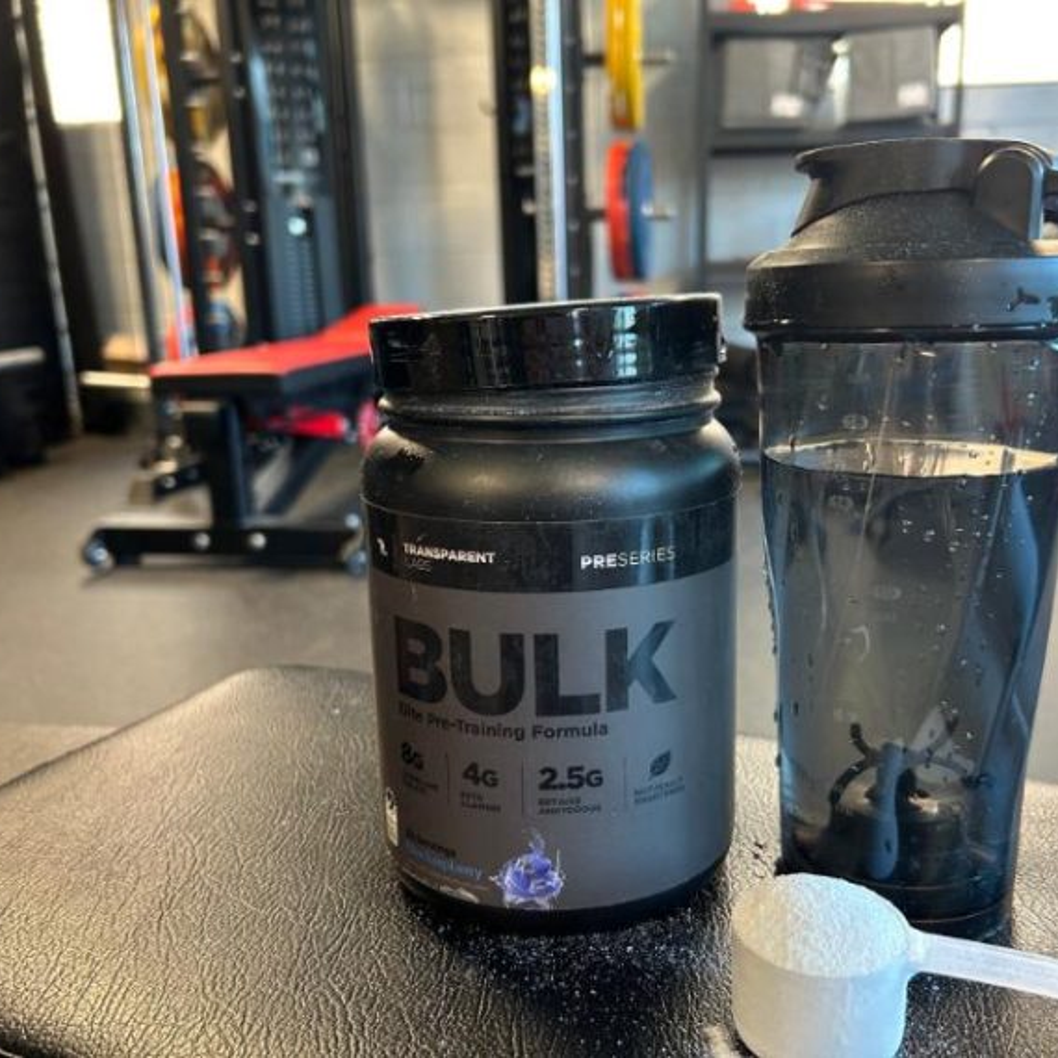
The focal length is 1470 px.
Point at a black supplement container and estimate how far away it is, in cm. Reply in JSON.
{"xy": [554, 607], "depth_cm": 39.6}
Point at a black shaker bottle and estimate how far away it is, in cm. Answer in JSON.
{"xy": [919, 496], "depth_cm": 42.8}
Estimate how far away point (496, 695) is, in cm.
40.4
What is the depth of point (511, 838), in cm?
41.3
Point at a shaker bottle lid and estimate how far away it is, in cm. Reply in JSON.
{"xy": [941, 240], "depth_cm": 38.3}
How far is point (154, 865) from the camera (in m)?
0.481
